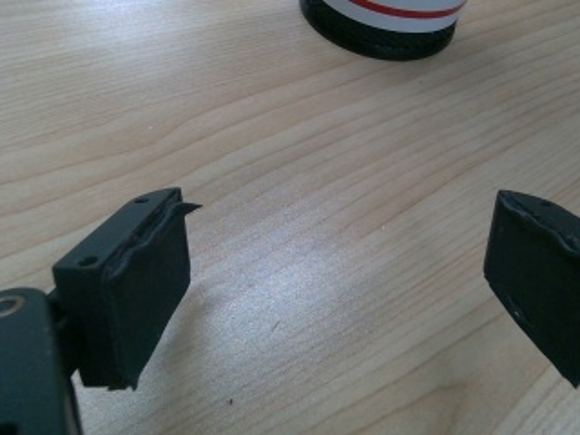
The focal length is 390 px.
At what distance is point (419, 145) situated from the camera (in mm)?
159

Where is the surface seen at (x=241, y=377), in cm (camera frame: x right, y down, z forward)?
(-1.3, 4.4, 10.9)

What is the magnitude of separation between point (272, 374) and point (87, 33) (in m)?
0.163

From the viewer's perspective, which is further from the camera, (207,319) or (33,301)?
(207,319)

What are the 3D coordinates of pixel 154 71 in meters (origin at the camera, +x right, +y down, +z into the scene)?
(-0.056, -0.061, 0.167)

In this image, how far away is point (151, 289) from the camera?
3.34 inches

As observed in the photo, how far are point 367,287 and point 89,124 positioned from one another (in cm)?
11.7

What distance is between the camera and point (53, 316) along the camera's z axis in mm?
71

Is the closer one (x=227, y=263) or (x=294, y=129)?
(x=227, y=263)

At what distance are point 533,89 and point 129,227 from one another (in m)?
0.196

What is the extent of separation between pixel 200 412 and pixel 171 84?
0.125m

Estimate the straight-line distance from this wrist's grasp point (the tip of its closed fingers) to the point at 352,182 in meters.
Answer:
0.042

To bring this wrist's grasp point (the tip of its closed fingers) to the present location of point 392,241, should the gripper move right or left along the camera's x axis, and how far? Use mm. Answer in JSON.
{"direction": "right", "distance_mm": 24}

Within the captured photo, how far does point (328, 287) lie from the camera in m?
0.125

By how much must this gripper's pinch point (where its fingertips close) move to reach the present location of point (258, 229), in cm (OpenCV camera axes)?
(-2.2, 0.9, 2.6)

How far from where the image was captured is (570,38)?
0.213 metres

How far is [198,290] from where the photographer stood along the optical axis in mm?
121

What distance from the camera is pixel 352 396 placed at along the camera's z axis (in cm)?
10.8

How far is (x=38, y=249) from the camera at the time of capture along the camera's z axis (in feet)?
0.406

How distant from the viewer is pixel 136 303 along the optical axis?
0.079 metres

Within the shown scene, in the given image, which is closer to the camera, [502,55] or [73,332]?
[73,332]

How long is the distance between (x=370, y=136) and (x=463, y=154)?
3.9cm

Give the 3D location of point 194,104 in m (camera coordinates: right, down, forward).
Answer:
(-0.038, -0.045, 0.160)

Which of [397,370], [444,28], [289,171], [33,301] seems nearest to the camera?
[33,301]

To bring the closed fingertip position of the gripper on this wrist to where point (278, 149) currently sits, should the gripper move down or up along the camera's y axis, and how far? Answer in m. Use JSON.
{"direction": "up", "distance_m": 0.022}

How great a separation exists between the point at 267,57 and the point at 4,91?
104mm

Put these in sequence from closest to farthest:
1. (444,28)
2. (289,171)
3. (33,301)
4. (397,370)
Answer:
(33,301), (397,370), (289,171), (444,28)
